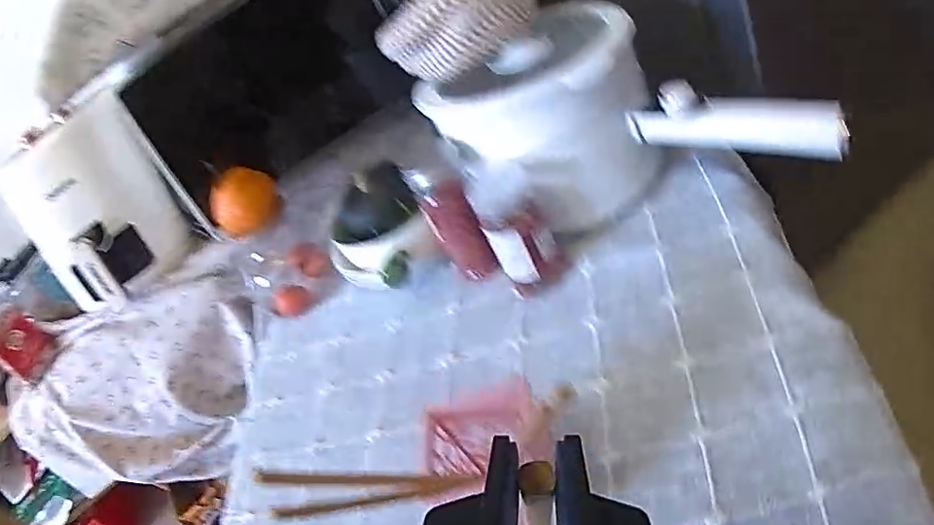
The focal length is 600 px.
> what is distance of the red-lidded jar located at (528,252) to the camera
Tell me briefly.
Looks like 560 mm.
> Give an estimate of the overall length of the red-lidded jar located at (528,252). Tell me briefly.
It comes to about 129 mm.
> Please work out how wide the red-lidded jar located at (528,252) is. Tell me briefly.
About 56 mm, judging by the image.
